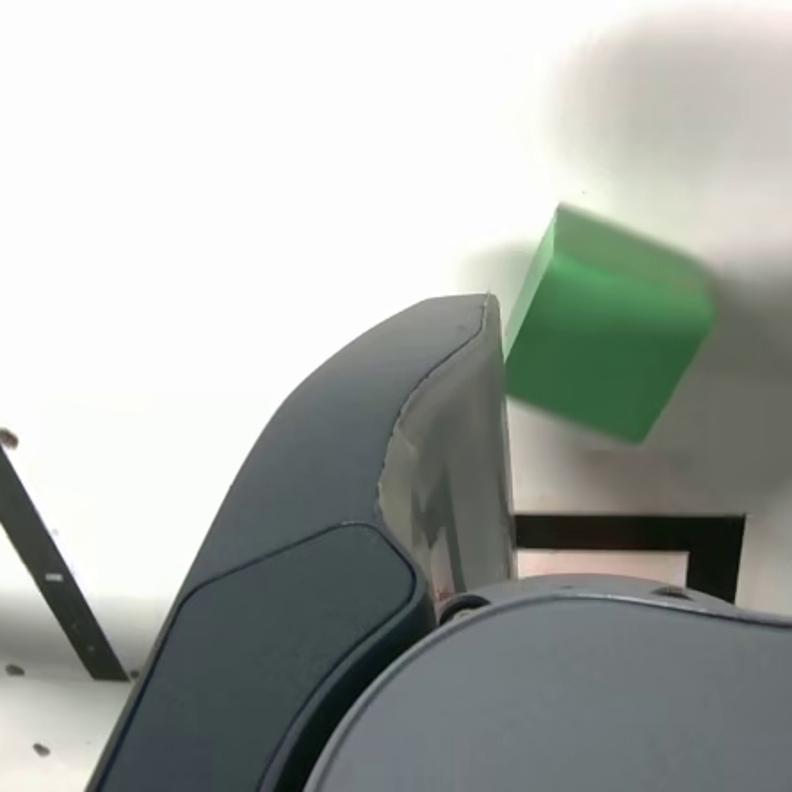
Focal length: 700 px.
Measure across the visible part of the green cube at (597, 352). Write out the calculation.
Real span ≈ 5.3 cm
Edges: (569, 419), (645, 238)
Span in the image = √((645 - 569)² + (419 - 238)²) = 196 px
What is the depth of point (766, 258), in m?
0.188
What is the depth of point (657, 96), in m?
0.171
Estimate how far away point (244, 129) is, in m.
0.187
